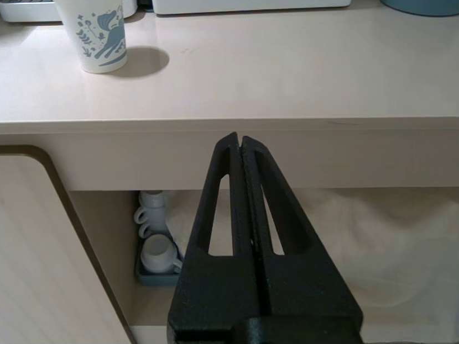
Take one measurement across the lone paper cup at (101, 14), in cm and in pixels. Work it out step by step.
True size ≈ 6.2 cm
Edges: (66, 31), (122, 5)
Size in the image = sqrt((122 - 66)^2 + (31 - 5)^2) = 62 px
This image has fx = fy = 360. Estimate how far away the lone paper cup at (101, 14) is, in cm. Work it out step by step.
Distance from the camera = focal length * true size / size in the image = 360 * 6.2 / 62 = 36.0 cm
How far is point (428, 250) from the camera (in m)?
0.629
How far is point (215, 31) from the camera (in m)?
0.474
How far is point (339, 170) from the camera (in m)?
0.383
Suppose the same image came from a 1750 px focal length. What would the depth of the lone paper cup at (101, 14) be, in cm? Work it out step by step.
Distance from the camera = focal length * true size / size in the image = 1750 * 6.2 / 62 = 175.0 cm
